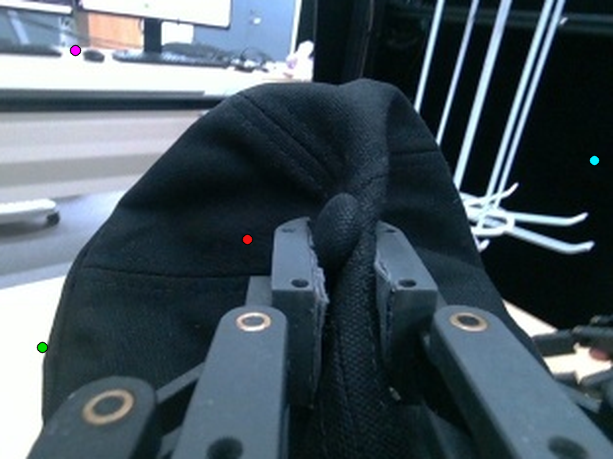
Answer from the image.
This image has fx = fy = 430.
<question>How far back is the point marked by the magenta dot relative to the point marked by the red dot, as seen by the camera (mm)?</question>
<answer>~1420 millimeters</answer>
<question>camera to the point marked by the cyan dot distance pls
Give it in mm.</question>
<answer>~1116 millimeters</answer>
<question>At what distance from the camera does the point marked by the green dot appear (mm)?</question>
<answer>~419 millimeters</answer>
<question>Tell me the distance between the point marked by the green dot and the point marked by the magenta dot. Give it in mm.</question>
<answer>~1526 millimeters</answer>
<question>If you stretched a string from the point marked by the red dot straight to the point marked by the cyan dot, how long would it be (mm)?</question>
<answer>~1238 millimeters</answer>
